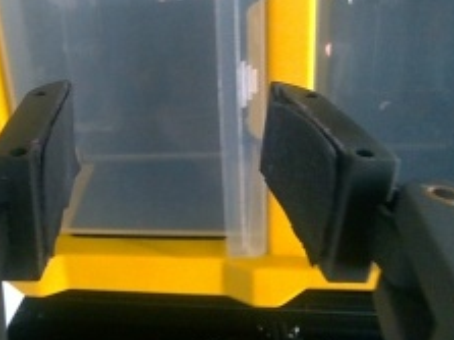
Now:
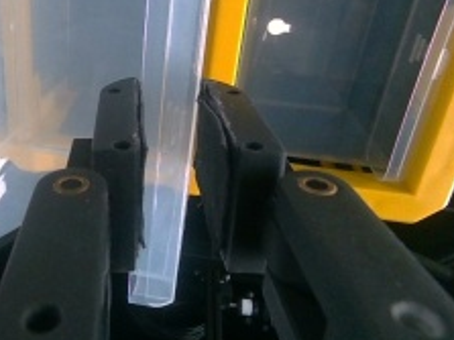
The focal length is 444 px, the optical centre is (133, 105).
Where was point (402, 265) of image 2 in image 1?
on the gripper
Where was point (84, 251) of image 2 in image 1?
on the gripper
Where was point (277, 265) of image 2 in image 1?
on the gripper
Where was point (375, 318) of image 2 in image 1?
on the gripper
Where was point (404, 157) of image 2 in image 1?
out of view
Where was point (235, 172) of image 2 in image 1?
on the gripper
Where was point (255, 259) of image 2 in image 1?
on the gripper
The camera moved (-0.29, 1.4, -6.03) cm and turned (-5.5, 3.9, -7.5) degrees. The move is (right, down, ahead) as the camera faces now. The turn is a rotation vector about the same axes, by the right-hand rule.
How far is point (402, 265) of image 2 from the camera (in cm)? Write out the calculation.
In image 1: it moves with the camera, so can't triangulate
Depth by eye ≈ 5.5 cm
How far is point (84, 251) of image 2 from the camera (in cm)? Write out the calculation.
In image 1: it moves with the camera, so can't triangulate
Depth by eye ≈ 5.8 cm
